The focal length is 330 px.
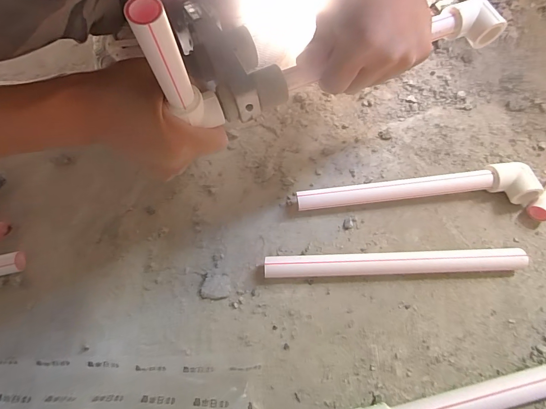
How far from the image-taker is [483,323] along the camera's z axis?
307 millimetres

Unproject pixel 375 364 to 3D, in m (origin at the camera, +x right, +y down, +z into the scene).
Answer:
(0.090, 0.140, 0.297)

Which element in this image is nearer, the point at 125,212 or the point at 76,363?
the point at 76,363

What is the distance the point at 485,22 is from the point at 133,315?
0.422 m

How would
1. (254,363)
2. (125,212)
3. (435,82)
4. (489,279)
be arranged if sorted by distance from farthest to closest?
(435,82) → (125,212) → (489,279) → (254,363)

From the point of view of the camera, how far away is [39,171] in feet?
1.250

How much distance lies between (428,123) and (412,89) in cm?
6.1

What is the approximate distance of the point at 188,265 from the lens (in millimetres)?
341

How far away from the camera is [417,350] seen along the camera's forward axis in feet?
0.985

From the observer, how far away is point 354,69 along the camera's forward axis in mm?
256

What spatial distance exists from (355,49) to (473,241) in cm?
23.0

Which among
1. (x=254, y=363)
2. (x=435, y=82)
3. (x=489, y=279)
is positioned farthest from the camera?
(x=435, y=82)

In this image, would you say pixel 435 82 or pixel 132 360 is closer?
pixel 132 360

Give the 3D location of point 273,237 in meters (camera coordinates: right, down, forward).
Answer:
(0.000, 0.034, 0.350)

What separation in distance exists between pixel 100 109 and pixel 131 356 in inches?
8.57

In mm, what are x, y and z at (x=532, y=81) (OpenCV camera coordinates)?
(342, -163, 435)

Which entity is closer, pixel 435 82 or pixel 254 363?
pixel 254 363

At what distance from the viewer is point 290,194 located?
0.372 m

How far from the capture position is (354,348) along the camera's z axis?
0.304 metres

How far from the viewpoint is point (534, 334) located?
29.9cm

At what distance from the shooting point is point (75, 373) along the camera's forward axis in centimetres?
29.3

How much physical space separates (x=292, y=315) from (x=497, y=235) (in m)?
0.225

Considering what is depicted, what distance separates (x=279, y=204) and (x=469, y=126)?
25.4 cm
